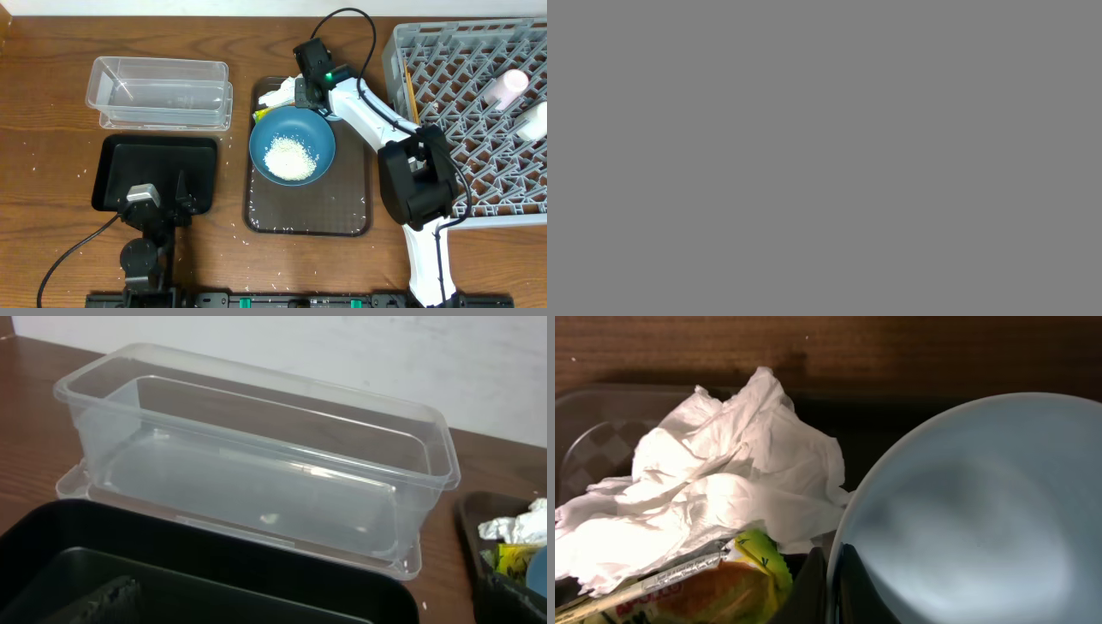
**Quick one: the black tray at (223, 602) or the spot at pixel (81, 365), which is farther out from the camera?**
Comparing how far the spot at pixel (81, 365) and the black tray at (223, 602) are from the camera, the farther is the spot at pixel (81, 365).

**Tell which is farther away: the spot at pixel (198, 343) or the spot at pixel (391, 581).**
Comparing the spot at pixel (391, 581) and the spot at pixel (198, 343), the more distant object is the spot at pixel (198, 343).

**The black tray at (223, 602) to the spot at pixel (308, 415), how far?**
In the real scene, the black tray at (223, 602) and the spot at pixel (308, 415) are separated by 7.9 inches, point to point.

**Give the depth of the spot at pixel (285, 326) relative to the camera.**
The z-distance from the camera to the spot at pixel (285, 326) is 22.1 inches.

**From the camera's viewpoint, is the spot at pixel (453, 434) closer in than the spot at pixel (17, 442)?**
No

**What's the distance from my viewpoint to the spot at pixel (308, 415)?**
The depth of the spot at pixel (308, 415) is 15.5 inches.

